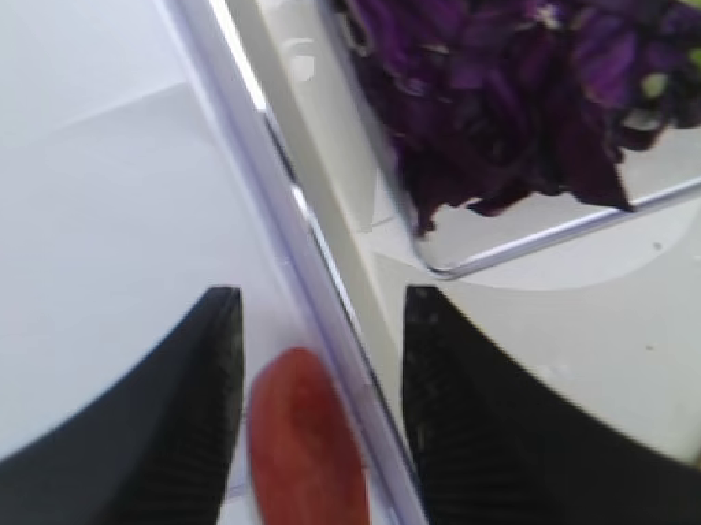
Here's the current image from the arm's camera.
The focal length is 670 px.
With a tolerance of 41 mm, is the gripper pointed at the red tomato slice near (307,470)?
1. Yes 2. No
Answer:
2
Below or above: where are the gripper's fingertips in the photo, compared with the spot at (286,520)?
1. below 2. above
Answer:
2
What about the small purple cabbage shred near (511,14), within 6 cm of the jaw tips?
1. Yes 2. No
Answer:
2
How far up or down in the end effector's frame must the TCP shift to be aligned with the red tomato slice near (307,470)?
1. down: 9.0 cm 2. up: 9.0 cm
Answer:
1
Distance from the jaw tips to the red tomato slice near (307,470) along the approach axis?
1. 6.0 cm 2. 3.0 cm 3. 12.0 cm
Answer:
1
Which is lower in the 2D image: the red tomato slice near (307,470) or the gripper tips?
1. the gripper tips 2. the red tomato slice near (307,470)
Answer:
2
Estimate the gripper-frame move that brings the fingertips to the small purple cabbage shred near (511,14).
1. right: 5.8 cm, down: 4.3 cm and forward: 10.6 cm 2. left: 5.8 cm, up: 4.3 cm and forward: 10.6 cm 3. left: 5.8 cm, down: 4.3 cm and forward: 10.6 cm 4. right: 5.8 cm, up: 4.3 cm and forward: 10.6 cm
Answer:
4
